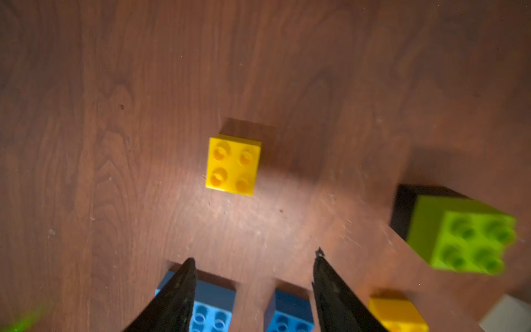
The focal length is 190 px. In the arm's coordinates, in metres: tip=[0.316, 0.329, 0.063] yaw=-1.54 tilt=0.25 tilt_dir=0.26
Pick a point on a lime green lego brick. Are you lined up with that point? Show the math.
Lime green lego brick: at (461, 234)
Going straight down, the gripper lands at: (265, 218)
Offset right in the picture ≈ 0.103 m
Offset up in the picture ≈ 0.018 m, after correcting for the viewing angle (in raw pixels, the point is below the landing spot)
Picture right, in the arm's axes = (cos(yaw), sin(yaw)) = (cos(-1.54), sin(-1.54)) = (0.031, -1.000)
Picture up, in the arm's axes = (-sin(yaw), cos(yaw)) = (1.000, 0.031)
Move = offset right × picture right + offset up × picture up = 0.103 × (0.031, -1.000) + 0.018 × (1.000, 0.031) = (0.021, -0.102) m
New position = tip + move = (0.316, 0.329) + (0.021, -0.102) = (0.337, 0.227) m
Length of the move = √(0.021² + (-0.102)²) = 0.104 m
Lined up (within 0.02 m)? 0.104 ≥ 0.02, so no
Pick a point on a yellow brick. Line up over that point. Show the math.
Yellow brick: at (233, 152)
Going straight down, the gripper lands at: (265, 218)
Offset right in the picture ≈ -0.019 m
Offset up in the picture ≈ 0.052 m
Picture right, in the arm's axes = (cos(yaw), sin(yaw)) = (cos(-1.54), sin(-1.54)) = (0.031, -1.000)
Picture up, in the arm's axes = (-sin(yaw), cos(yaw)) = (1.000, 0.031)
Move = offset right × picture right + offset up × picture up = -0.019 × (0.031, -1.000) + 0.052 × (1.000, 0.031) = (0.051, 0.021) m
New position = tip + move = (0.316, 0.329) + (0.051, 0.021) = (0.367, 0.350) m
Length of the move = √(0.051² + 0.021²) = 0.055 m
Lined up before the move (within 0.02 m)? 0.055 ≥ 0.02, so no
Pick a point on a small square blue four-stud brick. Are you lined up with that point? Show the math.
Small square blue four-stud brick: at (288, 316)
Going straight down, the gripper lands at: (265, 218)
Offset right in the picture ≈ 0.020 m
Offset up in the picture ≈ -0.068 m
Picture right, in the arm's axes = (cos(yaw), sin(yaw)) = (cos(-1.54), sin(-1.54)) = (0.031, -1.000)
Picture up, in the arm's axes = (-sin(yaw), cos(yaw)) = (1.000, 0.031)
Move = offset right × picture right + offset up × picture up = 0.020 × (0.031, -1.000) + (-0.068) × (1.000, 0.031) = (-0.067, -0.022) m
New position = tip + move = (0.316, 0.329) + (-0.067, -0.022) = (0.249, 0.307) m
Length of the move = √((-0.067)² + (-0.022)²) = 0.071 m
Lined up (within 0.02 m)? 0.071 ≥ 0.02, so no
